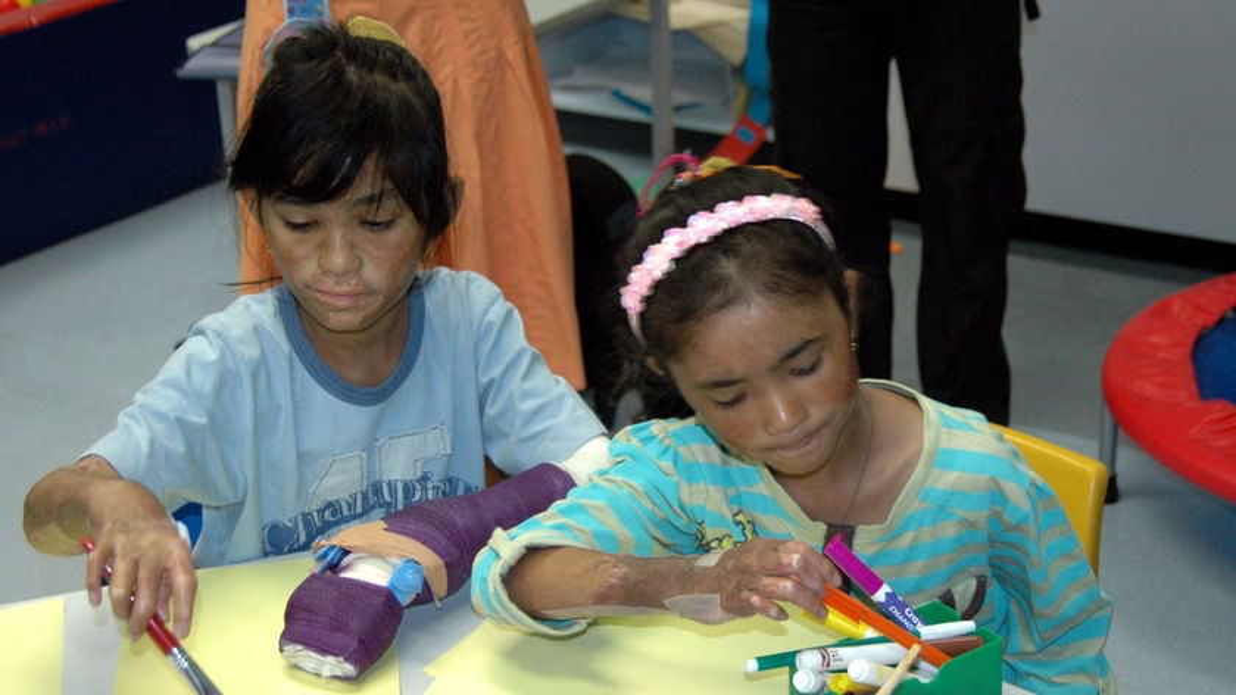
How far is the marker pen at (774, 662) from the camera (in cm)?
189.9
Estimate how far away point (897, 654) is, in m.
1.852
